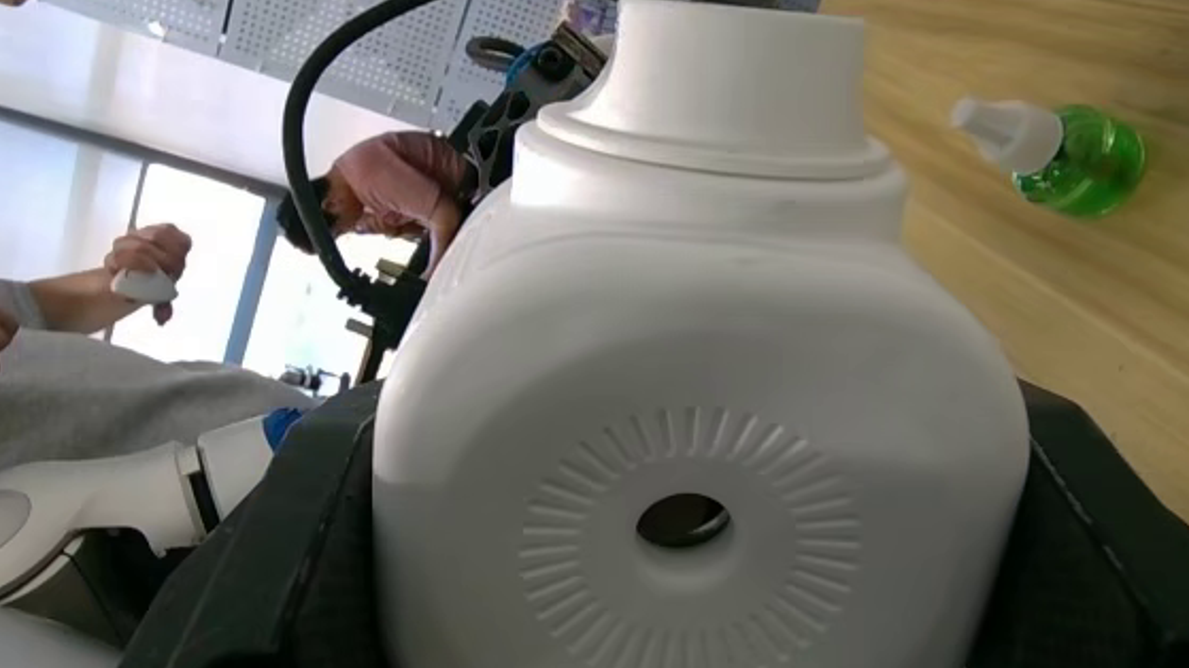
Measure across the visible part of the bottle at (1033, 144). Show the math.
Physical size ≈ 8.0 cm
Edge pixels: (951, 117), (1138, 180)
Size in pixels = √((1138 − 951)² + (180 − 117)²) = 197 px
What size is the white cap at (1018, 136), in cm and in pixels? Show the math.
Physical size ≈ 4.0 cm
Edge pixels: (954, 124), (1060, 145)
Size in pixels = √((1060 − 954)² + (145 − 124)²) = 108 px
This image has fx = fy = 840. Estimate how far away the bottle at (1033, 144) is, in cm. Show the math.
Distance from the camera = focal length × physical size ÷ size in pixels = 840 × 8.0 ÷ 197 = 34.1 cm
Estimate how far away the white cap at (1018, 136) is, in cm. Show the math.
Distance from the camera = focal length × physical size ÷ size in pixels = 840 × 4.0 ÷ 108 = 31.1 cm
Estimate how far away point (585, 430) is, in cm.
6.7
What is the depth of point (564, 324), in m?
0.06
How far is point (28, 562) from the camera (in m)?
0.30
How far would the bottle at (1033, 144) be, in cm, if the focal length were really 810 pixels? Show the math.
Distance from the camera = focal length × physical size ÷ size in pixels = 810 × 8.0 ÷ 197 = 32.9 cm
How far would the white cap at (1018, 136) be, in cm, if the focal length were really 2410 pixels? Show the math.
Distance from the camera = focal length × physical size ÷ size in pixels = 2410 × 4.0 ÷ 108 = 89.3 cm
